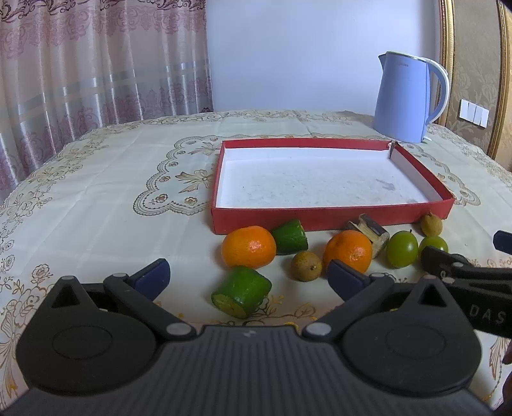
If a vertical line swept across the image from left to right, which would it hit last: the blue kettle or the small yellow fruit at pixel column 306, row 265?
the blue kettle

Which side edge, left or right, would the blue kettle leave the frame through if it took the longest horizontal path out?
left

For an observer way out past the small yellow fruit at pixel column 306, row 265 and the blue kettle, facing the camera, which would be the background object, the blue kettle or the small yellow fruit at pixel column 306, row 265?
the small yellow fruit

